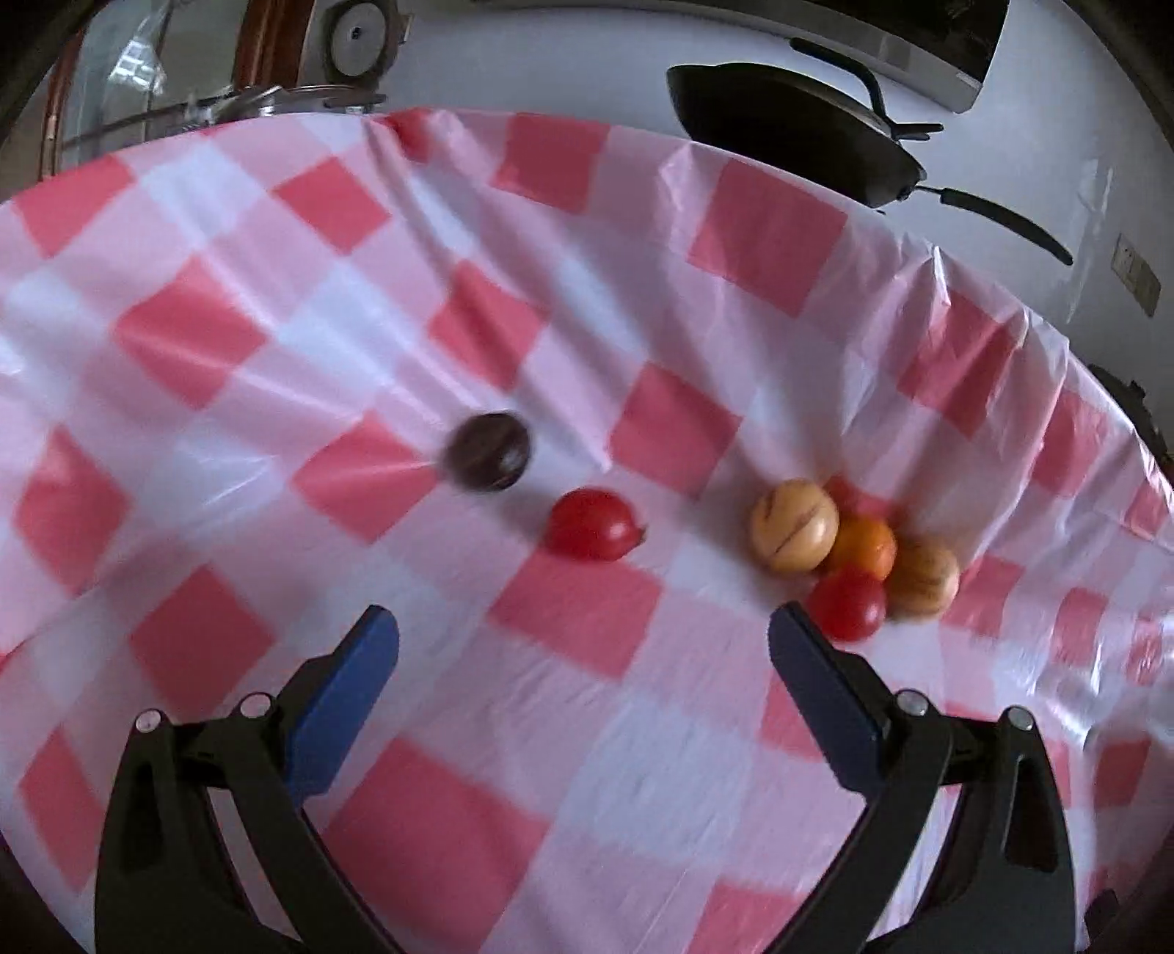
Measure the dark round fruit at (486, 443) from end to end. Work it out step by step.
True span ≈ 3.8 cm
Endpoints: (486, 413), (486, 493)
Apparent span = 493 - 413 = 80 px
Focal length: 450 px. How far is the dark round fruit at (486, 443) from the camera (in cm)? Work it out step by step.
Distance = focal length × true span / apparent span = 450 × 3.8 / 80 = 21.4 cm
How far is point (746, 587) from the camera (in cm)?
20.1
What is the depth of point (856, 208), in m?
0.139
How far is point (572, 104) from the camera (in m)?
0.618
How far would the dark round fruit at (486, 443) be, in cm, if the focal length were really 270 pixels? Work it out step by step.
Distance = focal length × true span / apparent span = 270 × 3.8 / 80 = 12.8 cm
